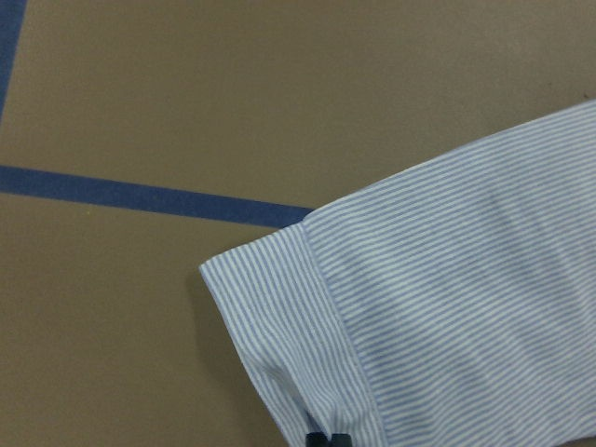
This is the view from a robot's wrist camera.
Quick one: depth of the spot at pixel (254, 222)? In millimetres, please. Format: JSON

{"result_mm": 172}

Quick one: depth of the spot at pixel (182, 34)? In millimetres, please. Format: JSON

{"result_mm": 176}

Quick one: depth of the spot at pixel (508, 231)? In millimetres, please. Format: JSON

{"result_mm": 191}

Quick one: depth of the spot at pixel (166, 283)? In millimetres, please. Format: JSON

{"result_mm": 162}

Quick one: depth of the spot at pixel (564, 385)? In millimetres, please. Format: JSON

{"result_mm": 186}

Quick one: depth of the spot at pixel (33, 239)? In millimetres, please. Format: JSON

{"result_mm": 155}

